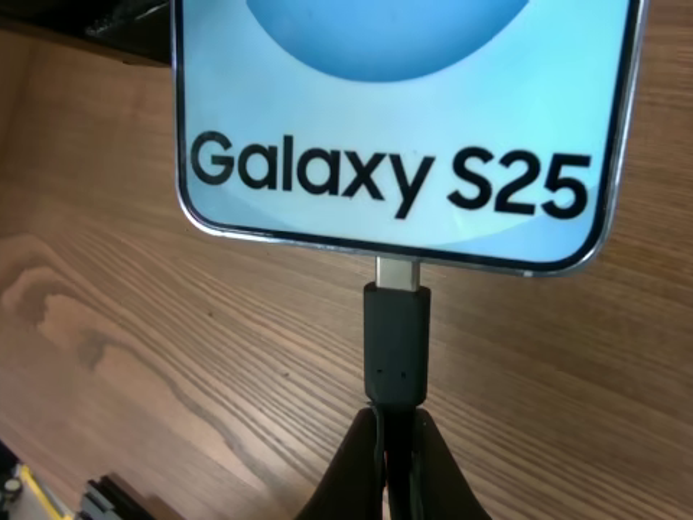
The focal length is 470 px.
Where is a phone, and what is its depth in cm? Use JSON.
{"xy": [402, 129], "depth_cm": 7.2}
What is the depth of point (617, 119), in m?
0.065
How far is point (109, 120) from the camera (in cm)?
54.9
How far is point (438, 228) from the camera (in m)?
0.074
